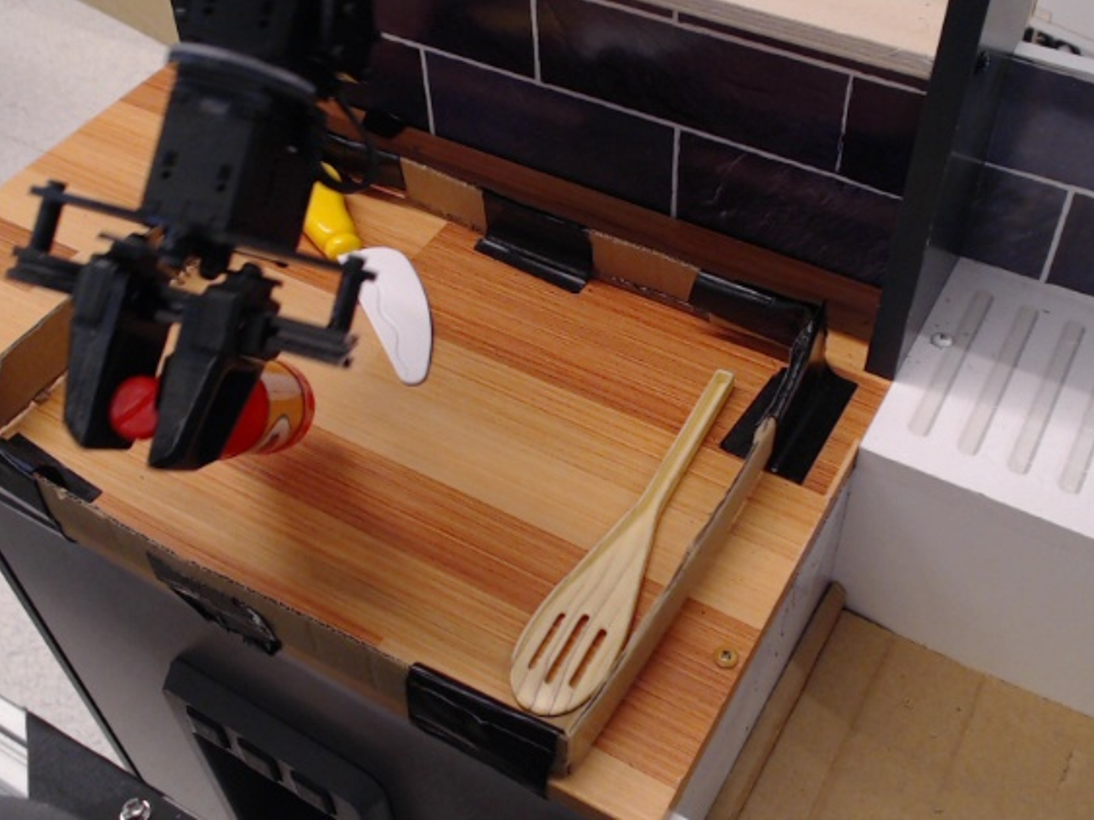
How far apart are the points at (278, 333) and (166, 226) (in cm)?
4.1
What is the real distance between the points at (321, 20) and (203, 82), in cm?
3.6
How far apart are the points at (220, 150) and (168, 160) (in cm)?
1.5
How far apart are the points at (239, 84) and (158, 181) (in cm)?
3.4
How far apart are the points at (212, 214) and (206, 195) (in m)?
0.006
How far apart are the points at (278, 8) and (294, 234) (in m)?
0.068
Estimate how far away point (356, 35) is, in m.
0.340
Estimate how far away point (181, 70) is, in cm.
31.7
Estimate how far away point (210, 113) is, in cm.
31.5
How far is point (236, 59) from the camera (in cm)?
30.7
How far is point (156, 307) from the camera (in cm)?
32.1
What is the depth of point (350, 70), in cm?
34.2
